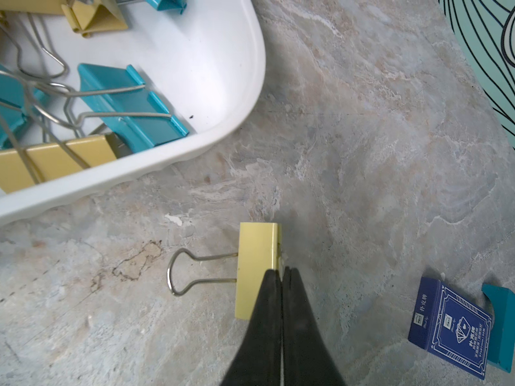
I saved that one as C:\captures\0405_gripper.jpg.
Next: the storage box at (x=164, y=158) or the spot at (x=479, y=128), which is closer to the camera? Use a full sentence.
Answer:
The nearer to the camera, of the storage box at (x=164, y=158) and the spot at (x=479, y=128), is the storage box at (x=164, y=158).
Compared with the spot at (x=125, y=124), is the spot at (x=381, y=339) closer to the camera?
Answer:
no
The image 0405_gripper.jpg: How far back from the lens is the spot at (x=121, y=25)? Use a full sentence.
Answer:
Seen from the camera, the spot at (x=121, y=25) lies at a depth of 15.5 centimeters.
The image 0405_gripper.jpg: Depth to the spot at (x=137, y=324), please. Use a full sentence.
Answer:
The depth of the spot at (x=137, y=324) is 13.7 centimeters.
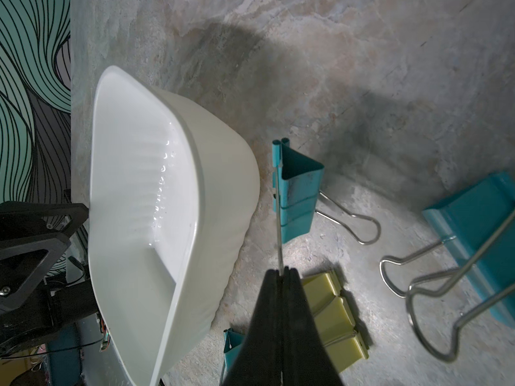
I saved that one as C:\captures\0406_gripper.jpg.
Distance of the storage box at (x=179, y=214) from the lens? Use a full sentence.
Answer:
The storage box at (x=179, y=214) lies at roughly 23.0 centimeters from the camera.
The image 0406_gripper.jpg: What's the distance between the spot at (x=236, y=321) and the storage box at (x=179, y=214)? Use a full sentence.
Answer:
The direct distance between the spot at (x=236, y=321) and the storage box at (x=179, y=214) works out to 11.0 centimeters.
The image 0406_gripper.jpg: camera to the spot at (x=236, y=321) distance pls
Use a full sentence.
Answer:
The distance from the camera to the spot at (x=236, y=321) is 19.5 centimeters.
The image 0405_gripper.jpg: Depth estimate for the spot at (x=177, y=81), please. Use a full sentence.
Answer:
Relative to the camera, the spot at (x=177, y=81) sits at a depth of 16.3 centimeters.
